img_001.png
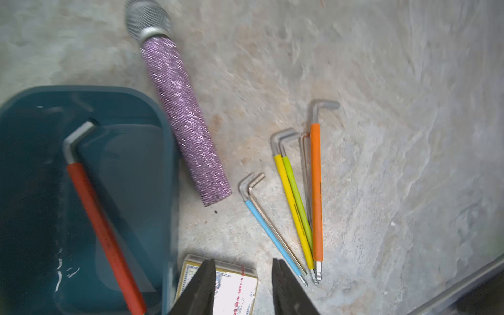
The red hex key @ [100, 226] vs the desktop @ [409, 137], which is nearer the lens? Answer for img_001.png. the red hex key
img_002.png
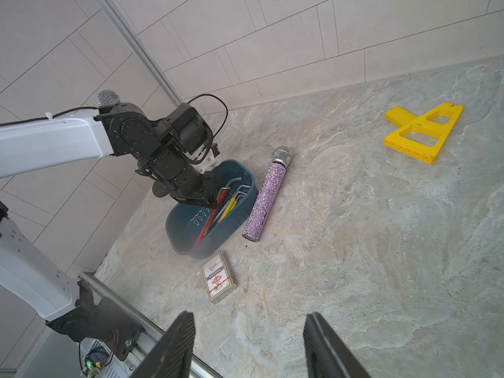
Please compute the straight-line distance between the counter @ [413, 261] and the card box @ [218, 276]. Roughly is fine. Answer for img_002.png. approx. 35 centimetres
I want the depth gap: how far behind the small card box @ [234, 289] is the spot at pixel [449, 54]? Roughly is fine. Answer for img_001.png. approx. 8 centimetres
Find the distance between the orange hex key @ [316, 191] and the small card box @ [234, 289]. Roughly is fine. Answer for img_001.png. approx. 14 centimetres
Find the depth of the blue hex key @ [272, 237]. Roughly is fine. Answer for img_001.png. approx. 22 centimetres
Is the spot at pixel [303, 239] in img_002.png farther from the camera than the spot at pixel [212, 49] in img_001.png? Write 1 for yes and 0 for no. 1
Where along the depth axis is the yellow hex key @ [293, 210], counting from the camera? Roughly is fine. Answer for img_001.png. approx. 22 centimetres
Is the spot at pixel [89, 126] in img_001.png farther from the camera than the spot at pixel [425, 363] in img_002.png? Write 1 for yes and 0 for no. 0
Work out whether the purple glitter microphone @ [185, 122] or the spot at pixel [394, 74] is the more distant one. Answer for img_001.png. the spot at pixel [394, 74]
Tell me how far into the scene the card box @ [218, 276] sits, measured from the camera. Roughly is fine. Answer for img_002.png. approx. 44 centimetres
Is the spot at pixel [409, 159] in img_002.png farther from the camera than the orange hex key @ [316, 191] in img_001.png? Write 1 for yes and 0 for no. 1
